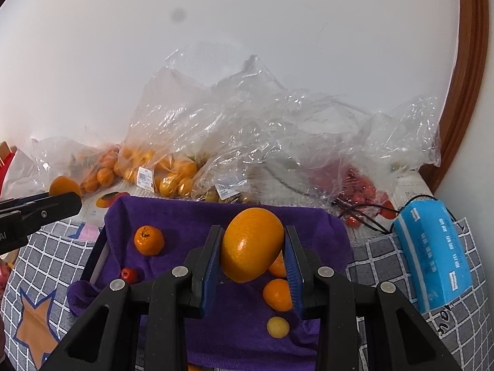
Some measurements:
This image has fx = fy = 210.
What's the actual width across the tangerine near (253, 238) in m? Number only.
0.041

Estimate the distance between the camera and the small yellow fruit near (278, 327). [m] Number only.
0.177

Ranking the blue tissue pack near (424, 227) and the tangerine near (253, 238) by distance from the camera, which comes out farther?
blue tissue pack

